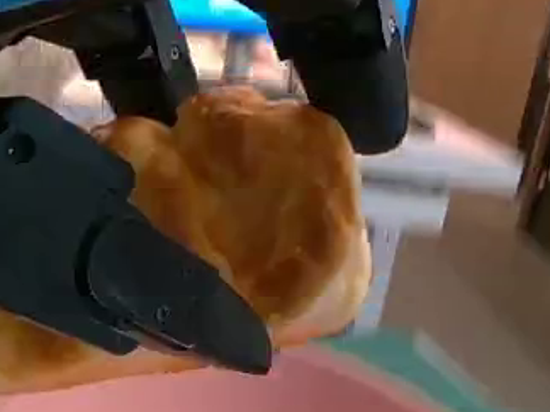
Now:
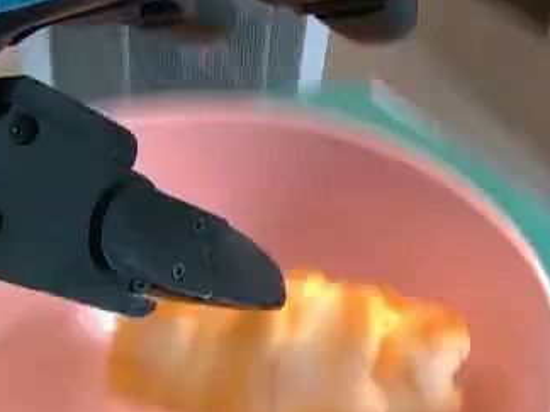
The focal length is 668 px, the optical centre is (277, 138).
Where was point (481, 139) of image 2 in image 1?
out of view
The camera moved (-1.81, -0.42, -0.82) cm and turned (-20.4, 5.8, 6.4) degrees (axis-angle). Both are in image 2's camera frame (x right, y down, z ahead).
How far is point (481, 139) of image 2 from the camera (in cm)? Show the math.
Match in image 1: out of view, so can't triangulate
Estimated depth ≈ 191.7 cm
